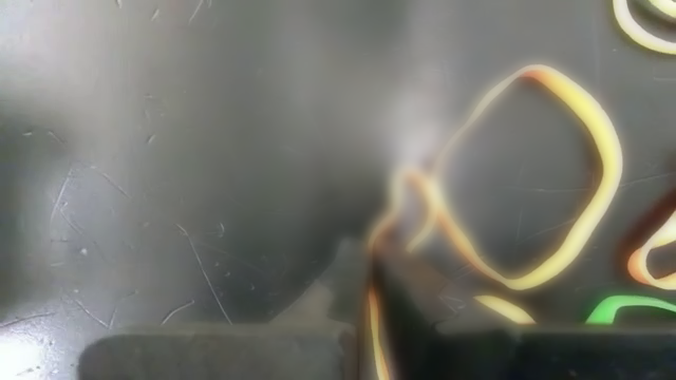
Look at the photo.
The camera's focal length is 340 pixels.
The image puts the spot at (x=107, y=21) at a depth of 97 mm.
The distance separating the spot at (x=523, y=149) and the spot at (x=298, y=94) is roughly 63 mm.
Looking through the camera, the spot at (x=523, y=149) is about 92 mm away.
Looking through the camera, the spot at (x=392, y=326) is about 82 mm away.
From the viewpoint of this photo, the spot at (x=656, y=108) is 90 mm away.
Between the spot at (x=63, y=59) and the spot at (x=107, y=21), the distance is 17 mm.
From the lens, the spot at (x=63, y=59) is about 98 mm away.
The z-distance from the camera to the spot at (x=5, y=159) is 99 mm.
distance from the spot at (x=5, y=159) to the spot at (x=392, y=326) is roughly 119 mm
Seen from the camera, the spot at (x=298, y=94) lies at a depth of 95 mm.
